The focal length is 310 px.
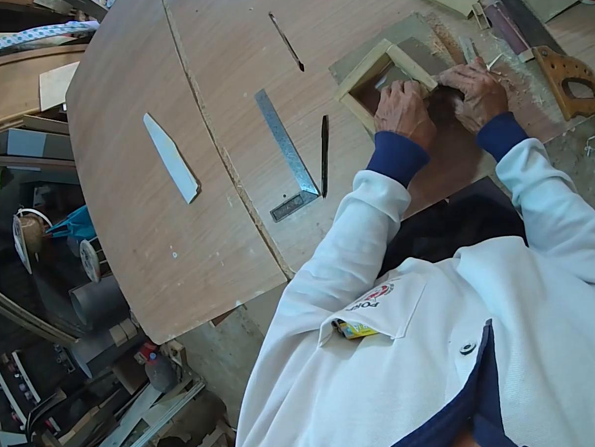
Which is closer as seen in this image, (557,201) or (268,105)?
(557,201)

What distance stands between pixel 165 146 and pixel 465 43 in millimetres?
733

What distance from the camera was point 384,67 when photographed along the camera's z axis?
420 mm

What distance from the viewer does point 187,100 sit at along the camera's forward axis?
69.1cm

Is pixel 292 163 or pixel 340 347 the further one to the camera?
pixel 292 163

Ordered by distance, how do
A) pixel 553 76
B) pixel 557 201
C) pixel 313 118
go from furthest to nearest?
pixel 313 118 → pixel 553 76 → pixel 557 201

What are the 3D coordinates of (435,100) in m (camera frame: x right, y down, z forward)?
(0.204, -0.193, 0.407)

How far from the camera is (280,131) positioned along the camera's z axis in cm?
59.0

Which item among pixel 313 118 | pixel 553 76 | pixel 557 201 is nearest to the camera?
pixel 557 201

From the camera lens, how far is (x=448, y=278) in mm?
286

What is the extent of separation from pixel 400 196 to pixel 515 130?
18.7cm

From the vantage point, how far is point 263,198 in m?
0.64

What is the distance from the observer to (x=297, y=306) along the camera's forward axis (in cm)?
34.8

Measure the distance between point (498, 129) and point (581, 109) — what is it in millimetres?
198

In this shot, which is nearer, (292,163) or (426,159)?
(426,159)

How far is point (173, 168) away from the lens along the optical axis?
2.458ft

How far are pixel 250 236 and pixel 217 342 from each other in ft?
5.37

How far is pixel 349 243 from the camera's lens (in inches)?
13.94

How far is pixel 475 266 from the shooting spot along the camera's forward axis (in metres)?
0.25

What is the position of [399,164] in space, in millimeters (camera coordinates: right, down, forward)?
(120, -71, 344)

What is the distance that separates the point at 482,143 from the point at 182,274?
31.48 inches

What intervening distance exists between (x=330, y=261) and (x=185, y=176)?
51.5 cm

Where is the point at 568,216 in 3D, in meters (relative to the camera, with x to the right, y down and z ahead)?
(0.307, -0.005, 0.246)
